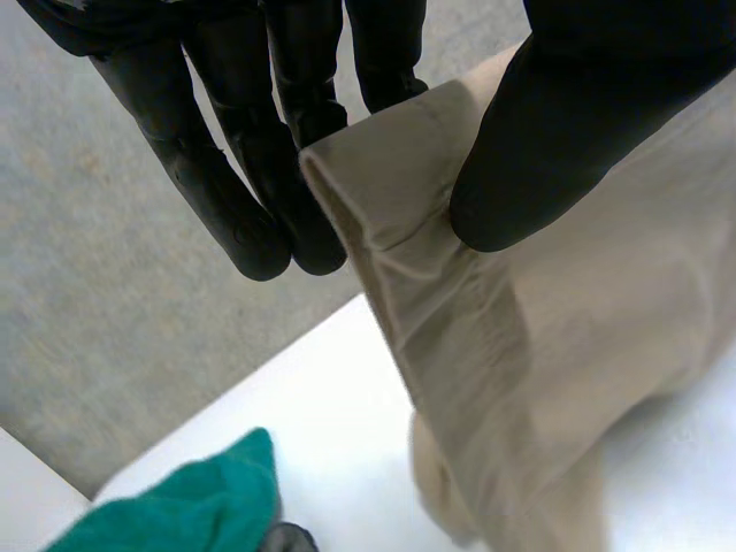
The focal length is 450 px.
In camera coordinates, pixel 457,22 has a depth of 31 in.
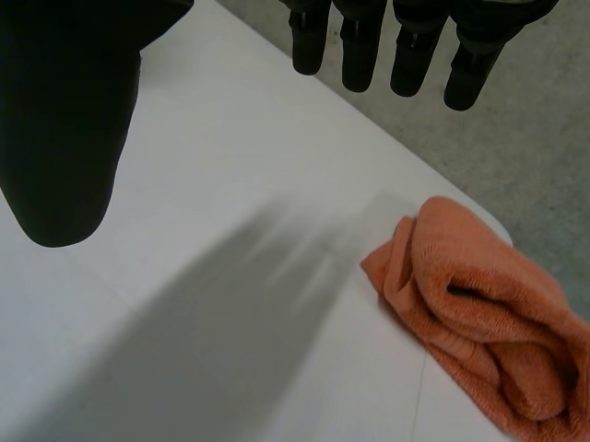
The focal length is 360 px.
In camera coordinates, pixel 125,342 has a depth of 7 in.
